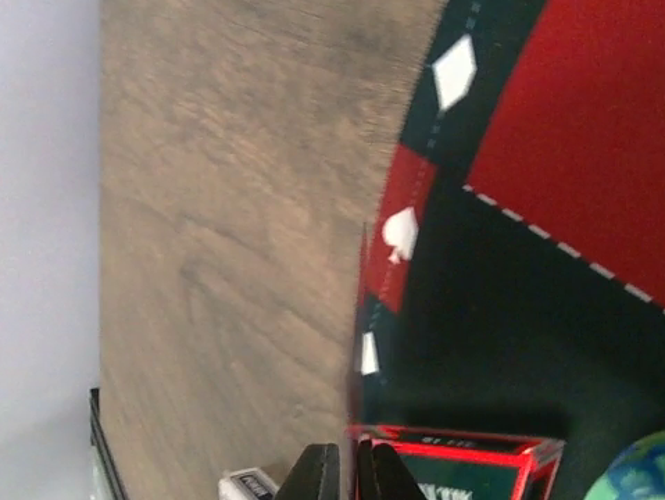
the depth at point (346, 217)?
roughly 17.2 cm
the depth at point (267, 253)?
roughly 21.9 cm
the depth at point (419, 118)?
roughly 13.8 cm
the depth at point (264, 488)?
roughly 22.3 cm
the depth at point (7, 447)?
roughly 59.0 cm
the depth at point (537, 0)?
roughly 10.8 cm
